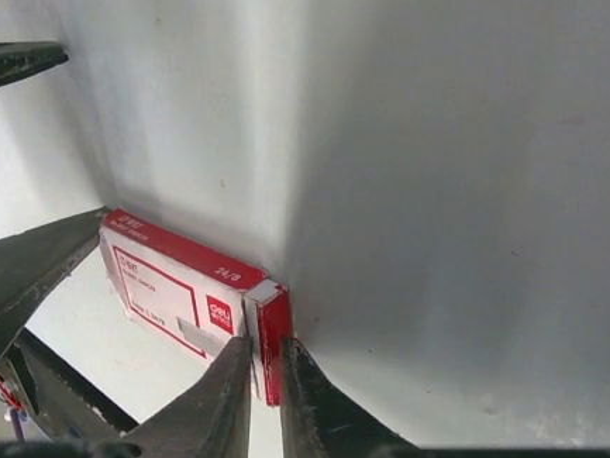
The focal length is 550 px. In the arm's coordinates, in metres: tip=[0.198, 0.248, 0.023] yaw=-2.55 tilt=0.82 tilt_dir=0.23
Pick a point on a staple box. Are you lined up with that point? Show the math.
Staple box: pixel (182, 292)
Spot straight below the gripper: (265, 346)
Error right in the image ≈ -0.027 m
Error up in the image ≈ 0.008 m
Image right, in the arm's axes = (cos(yaw), sin(yaw)) = (cos(-2.55), sin(-2.55)) = (-0.830, -0.558)
Image up, in the arm's axes = (-sin(yaw), cos(yaw)) = (0.558, -0.830)
Move = error right × image right + error up × image up = -0.027 × (-0.830, -0.558) + 0.008 × (0.558, -0.830) = (0.027, 0.008) m
Goal = tip + move = (0.198, 0.248) + (0.027, 0.008) = (0.225, 0.256) m
Length of the move = √(0.027² + 0.008²) = 0.028 m
Lined up (within 0.02 m)? 0.028 ≥ 0.02, so no
